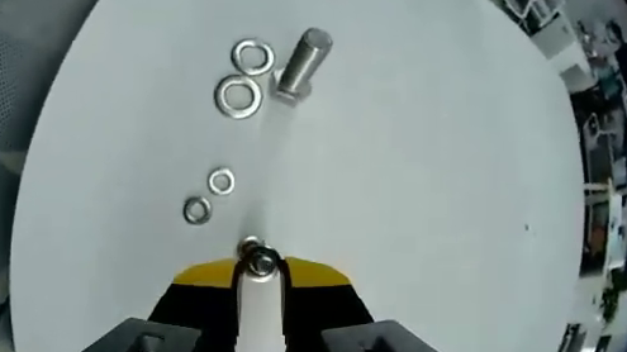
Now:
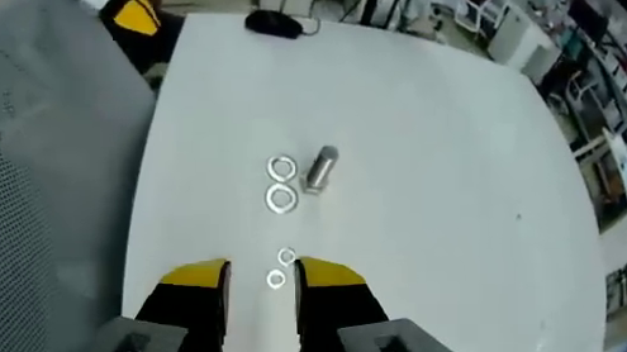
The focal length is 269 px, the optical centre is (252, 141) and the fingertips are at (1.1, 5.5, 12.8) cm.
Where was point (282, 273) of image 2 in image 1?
[208, 203]
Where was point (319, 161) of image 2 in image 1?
[301, 50]
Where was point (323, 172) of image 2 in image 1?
[305, 71]
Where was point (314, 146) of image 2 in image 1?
[300, 32]
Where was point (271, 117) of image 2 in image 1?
out of view
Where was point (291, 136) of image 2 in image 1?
[278, 24]
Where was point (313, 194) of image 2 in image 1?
[284, 101]
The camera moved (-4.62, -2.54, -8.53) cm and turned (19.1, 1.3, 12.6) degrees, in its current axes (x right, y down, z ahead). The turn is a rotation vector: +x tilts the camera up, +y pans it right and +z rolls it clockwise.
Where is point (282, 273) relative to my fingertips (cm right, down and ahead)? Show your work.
In image 1: (208, 203)
Lens distortion: noticeable, but triangulation still works here
Without the rotation = (208, 203) rotated by (-19.1, -1.3, -12.6) degrees = (222, 320)
Disparity in x = 222 - 282 = -60 px
Pixels from centre = 222 - 252 = -30 px
Depth = (focal length · move right - pixels from centre · move ahead) / disparity = (269 · (-4.62) - (-30) · (-8.53)) / (-60) = (-1242.78 - 255.9) / (-60) = -1498.68 / (-60) = 25.0 cm
Right of the camera ≈ 3.0 cm
Down from the camera ≈ 13.5 cm
Offset = (right, down, depth) - fingertips = (3.0, 13.5, 25.0) - (1.1, 5.5, 12.8) = (1.9, 8.0, 12.2) cm
Between the fingers? no
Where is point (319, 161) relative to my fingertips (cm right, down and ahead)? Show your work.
In image 1: (301, 50)
Lens distortion: small
Without the rotation = (301, 50) rotated by (-19.1, -1.3, -12.6) degrees = (282, 135)
Disparity in x = 282 - 319 = -37 px
Pixels from centre = 282 - 252 = 30 px
Depth = (focal length · move right - pixels from centre · move ahead) / disparity = (269 · (-4.62) - 30 · (-8.53)) / (-37) = (-1242.78 - (-255.9)) / (-37) = -986.88 / (-37) = 26.7 cm
Right of the camera ≈ 6.8 cm
Down from the camera ≈ 2.0 cm
Offset = (right, down, depth) - fingertips = (6.8, 2.0, 26.7) - (1.1, 5.5, 12.8) = (5.7, -3.5, 13.9) cm
Between the fingers? no
